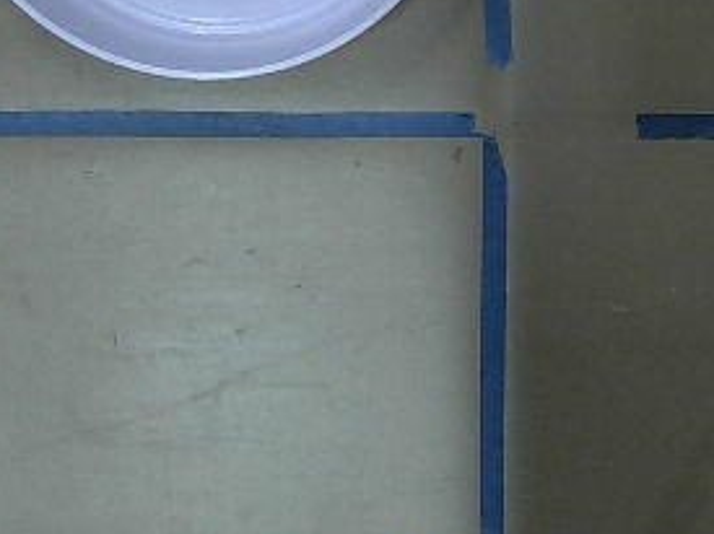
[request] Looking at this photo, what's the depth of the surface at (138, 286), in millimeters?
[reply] ~497 millimeters
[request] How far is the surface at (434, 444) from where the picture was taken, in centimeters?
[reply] ~49.9 centimeters
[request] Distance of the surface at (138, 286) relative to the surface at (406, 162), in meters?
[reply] ~0.118 meters
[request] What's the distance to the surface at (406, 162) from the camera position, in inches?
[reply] ~18.7 inches
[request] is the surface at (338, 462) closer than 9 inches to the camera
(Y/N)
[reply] N
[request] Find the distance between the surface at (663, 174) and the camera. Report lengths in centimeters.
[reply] ~46.7 centimeters
